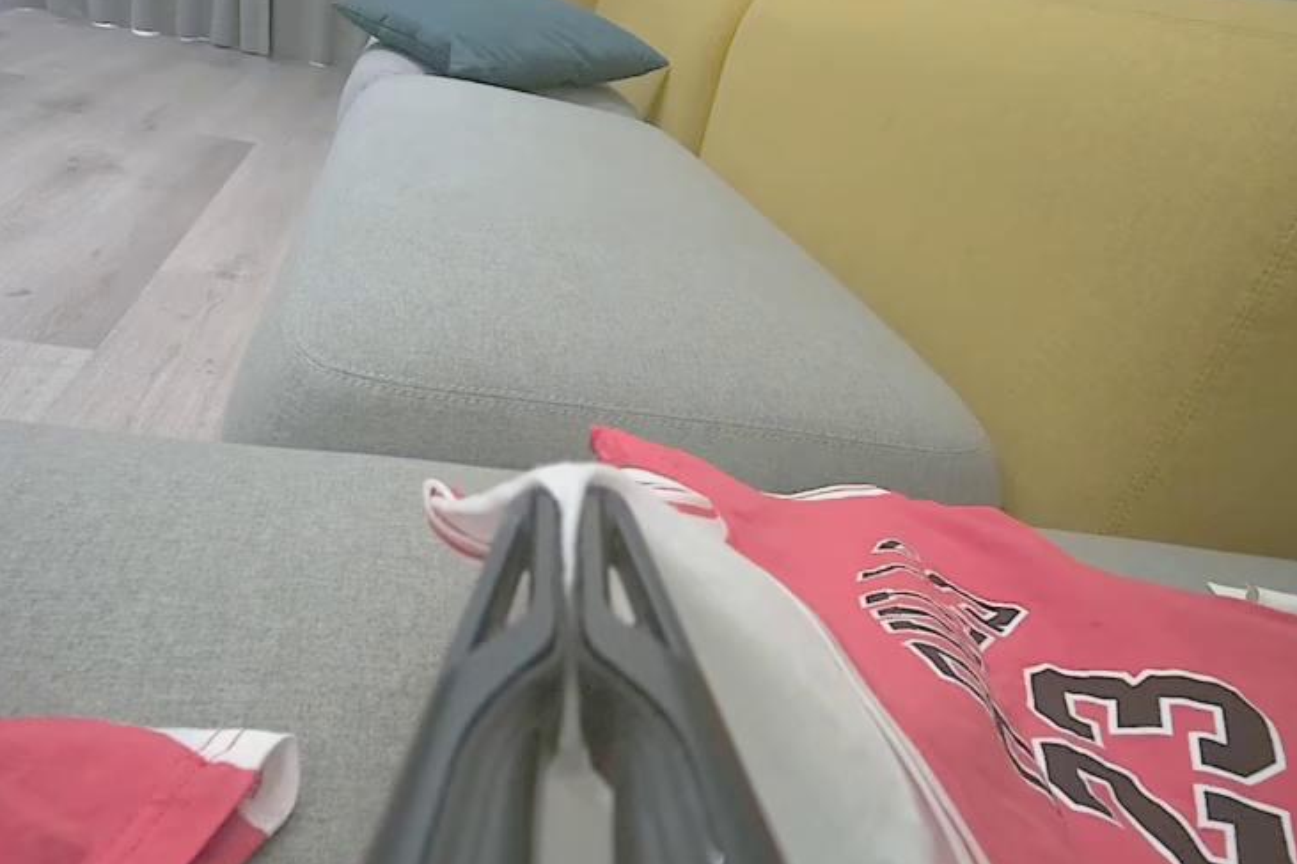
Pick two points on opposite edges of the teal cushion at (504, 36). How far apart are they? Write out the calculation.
True span ≈ 56.1 cm
Edge pixels: (357, 25), (649, 47)
Apparent span = √((649 − 357)² + (47 − 25)²) = 293 px
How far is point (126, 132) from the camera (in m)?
2.024
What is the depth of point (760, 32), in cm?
135.1
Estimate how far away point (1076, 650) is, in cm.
32.9
